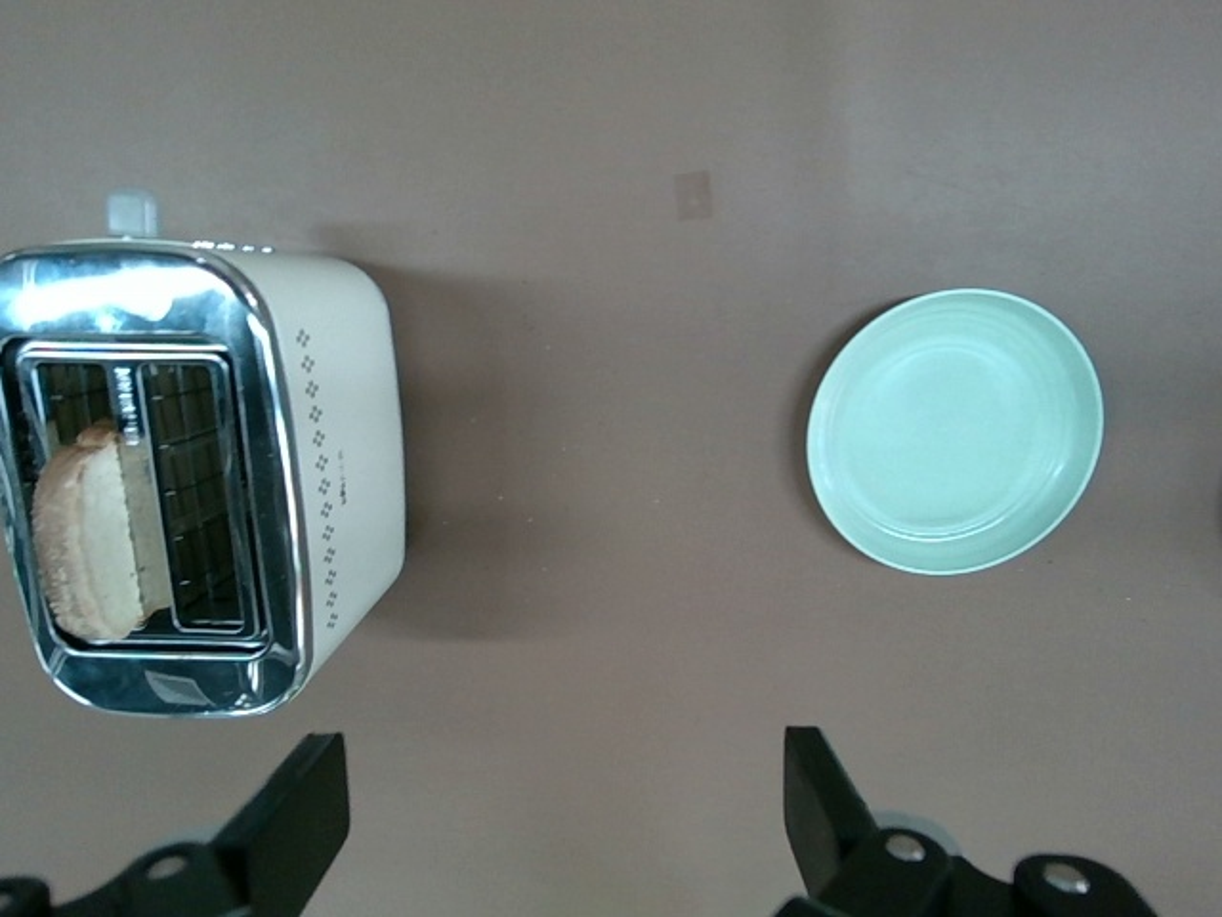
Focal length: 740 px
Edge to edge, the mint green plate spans 19.9 centimetres.
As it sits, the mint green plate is 1.7 centimetres tall.
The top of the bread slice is 22.3 centimetres above the table.
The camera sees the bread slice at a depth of 33.5 centimetres.
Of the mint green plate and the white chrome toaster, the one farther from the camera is the mint green plate.
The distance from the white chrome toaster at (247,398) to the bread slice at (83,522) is 9.1 centimetres.
